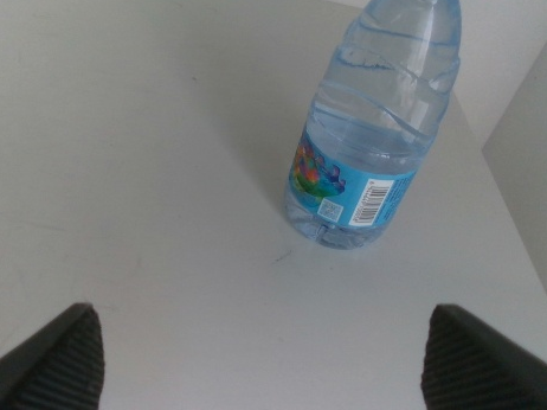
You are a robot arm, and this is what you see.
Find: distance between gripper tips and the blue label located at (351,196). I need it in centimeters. about 16.5cm
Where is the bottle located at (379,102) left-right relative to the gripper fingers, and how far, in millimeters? 59mm right
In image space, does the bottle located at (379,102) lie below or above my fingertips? above
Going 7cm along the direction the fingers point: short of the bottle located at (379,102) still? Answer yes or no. yes
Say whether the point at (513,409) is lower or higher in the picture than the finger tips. lower
